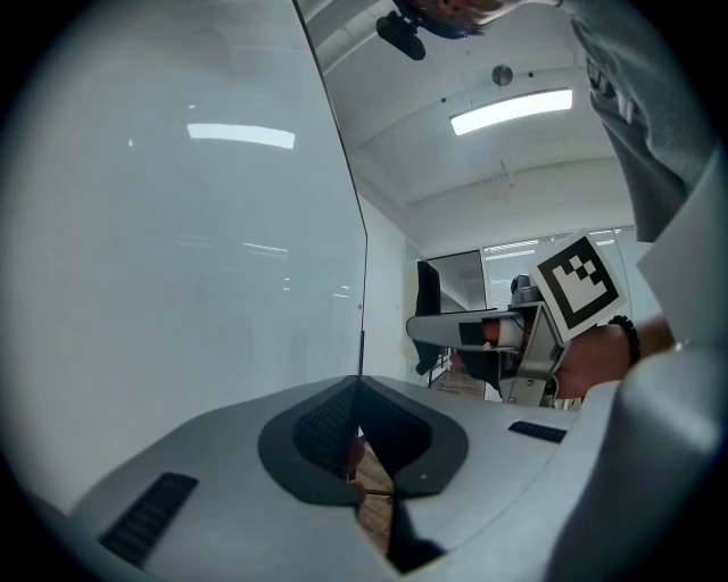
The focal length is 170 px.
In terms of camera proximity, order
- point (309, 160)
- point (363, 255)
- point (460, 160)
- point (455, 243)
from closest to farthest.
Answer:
point (309, 160) → point (363, 255) → point (460, 160) → point (455, 243)

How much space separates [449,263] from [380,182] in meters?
1.877

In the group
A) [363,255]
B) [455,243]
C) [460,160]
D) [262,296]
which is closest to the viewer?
[262,296]

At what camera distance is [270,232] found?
0.189 metres

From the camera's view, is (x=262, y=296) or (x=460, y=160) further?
(x=460, y=160)

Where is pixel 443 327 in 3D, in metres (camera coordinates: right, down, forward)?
(0.073, 0.035, 0.149)

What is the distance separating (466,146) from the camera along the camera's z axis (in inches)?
66.03

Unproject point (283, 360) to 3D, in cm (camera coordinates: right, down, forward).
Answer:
(-11.6, 10.2, 22.3)

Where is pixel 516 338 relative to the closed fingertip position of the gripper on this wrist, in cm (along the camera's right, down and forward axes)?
(11.9, -1.3, 0.2)

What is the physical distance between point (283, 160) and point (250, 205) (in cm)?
10.2

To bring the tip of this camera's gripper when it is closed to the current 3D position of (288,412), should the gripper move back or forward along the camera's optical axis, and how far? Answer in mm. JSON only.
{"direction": "back", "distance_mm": 52}

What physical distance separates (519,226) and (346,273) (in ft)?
9.952

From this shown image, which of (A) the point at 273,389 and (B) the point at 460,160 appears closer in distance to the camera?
(A) the point at 273,389

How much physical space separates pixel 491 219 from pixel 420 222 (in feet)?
3.942

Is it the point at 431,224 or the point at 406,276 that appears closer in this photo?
the point at 406,276

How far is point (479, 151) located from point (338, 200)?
2692mm

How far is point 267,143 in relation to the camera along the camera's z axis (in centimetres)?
15.6

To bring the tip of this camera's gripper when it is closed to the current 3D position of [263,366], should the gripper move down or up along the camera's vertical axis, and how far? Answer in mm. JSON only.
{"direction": "down", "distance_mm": 39}

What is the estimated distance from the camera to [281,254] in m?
0.217

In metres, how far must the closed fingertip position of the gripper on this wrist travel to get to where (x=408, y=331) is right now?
0.074

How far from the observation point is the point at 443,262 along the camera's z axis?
3036 mm

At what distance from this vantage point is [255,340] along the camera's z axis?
0.169 meters

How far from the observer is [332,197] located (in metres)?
0.411

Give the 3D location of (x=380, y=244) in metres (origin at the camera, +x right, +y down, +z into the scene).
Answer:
(0.166, -0.460, 1.701)

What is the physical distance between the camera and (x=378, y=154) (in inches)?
74.83

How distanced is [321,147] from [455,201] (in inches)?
117.32

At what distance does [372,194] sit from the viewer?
2.030 m
